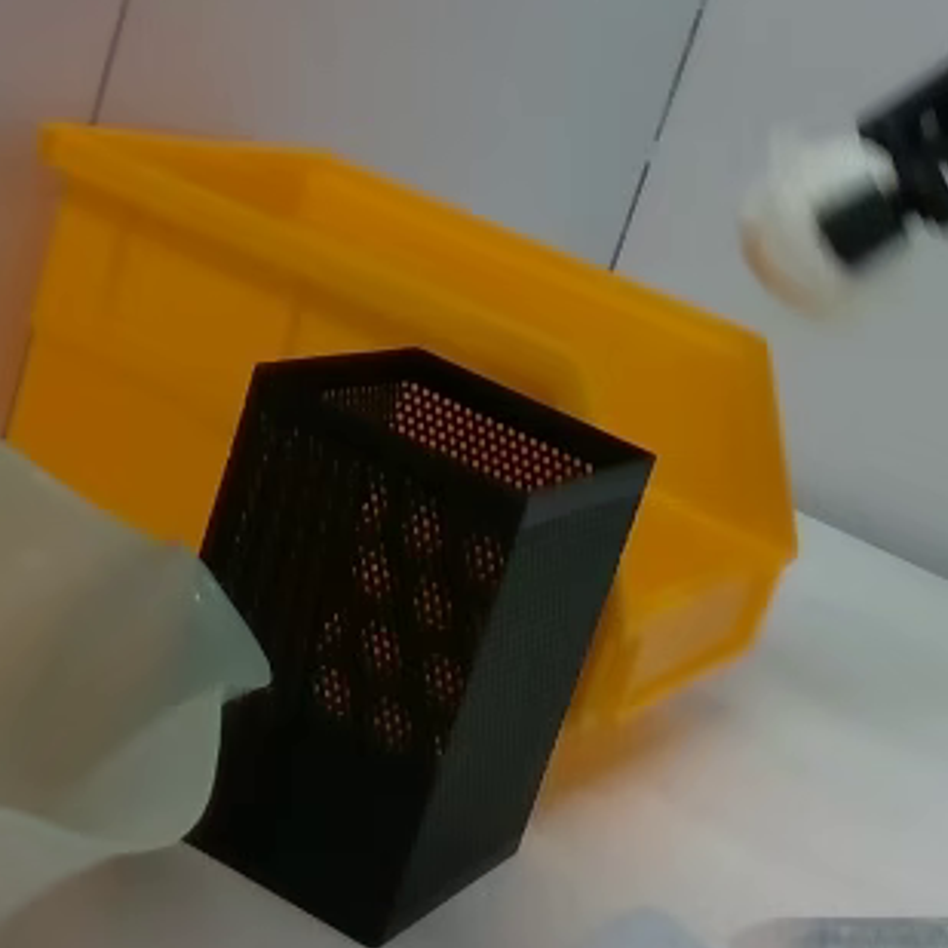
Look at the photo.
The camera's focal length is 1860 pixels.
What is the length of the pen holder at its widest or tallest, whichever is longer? About 13.3cm.
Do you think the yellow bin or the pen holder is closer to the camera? The pen holder.
